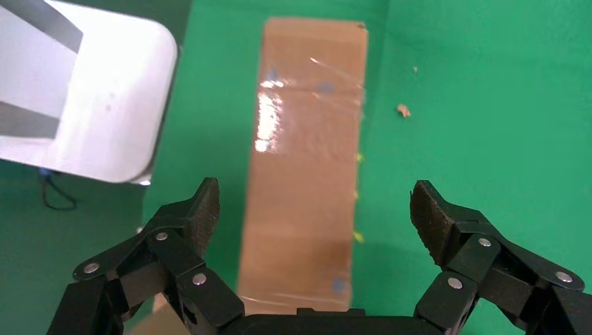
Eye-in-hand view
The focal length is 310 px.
**Question:** depth from camera for the point at (105, 105)
Roughly is fine.
**Answer:** 78 centimetres

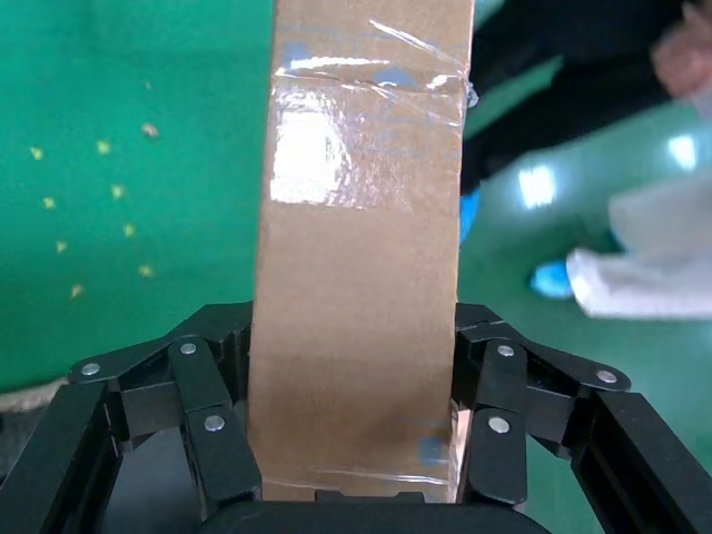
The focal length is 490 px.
**Question:** depth from camera for the point at (444, 120)
Roughly is fine.
**Answer:** 12 centimetres

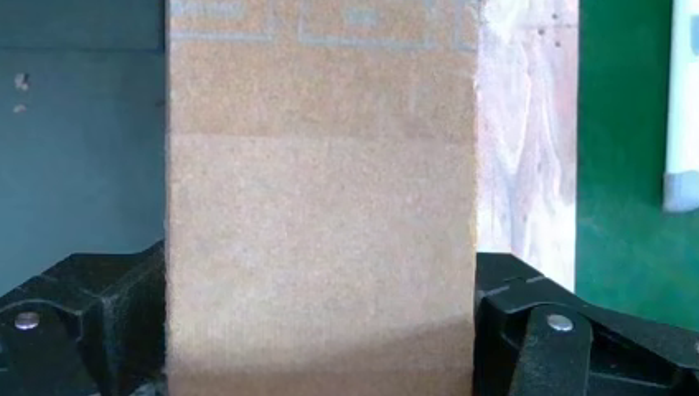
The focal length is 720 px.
**Question:** depth from camera for the point at (419, 390)
Roughly is fine.
**Answer:** 12 centimetres

